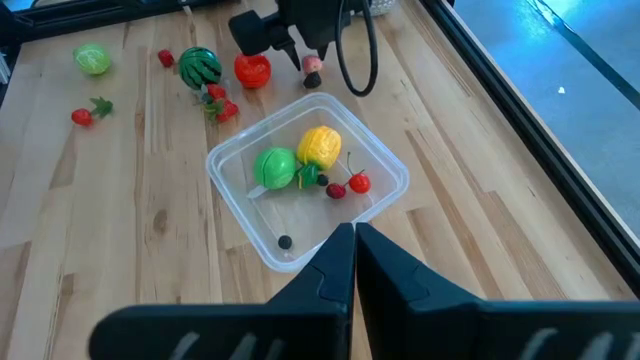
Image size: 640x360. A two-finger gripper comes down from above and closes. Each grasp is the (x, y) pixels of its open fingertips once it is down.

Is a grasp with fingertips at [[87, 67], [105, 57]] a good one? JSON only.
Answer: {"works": false, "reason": "too_narrow"}

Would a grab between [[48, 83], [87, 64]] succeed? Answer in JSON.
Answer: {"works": false, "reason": "finger_hits_object"}

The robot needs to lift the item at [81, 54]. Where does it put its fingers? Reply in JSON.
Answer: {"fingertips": [[70, 78], [119, 49]]}

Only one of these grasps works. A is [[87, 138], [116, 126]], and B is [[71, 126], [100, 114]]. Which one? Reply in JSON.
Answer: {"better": "B", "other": "misses"}

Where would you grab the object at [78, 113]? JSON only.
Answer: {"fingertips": [[70, 123], [100, 116]]}

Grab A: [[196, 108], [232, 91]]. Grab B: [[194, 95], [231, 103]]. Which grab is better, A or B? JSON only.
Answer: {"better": "A", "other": "too_narrow"}

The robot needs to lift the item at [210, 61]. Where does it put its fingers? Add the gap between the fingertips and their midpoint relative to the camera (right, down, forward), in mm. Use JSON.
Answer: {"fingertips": [[178, 84], [227, 67]], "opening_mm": 76, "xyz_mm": [-179, -158, 481]}

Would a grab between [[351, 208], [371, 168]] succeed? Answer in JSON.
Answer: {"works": true}

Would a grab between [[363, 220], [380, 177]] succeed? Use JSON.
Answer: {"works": false, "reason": "slips"}

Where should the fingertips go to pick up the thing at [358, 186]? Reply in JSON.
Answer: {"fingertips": [[341, 178], [377, 194]]}

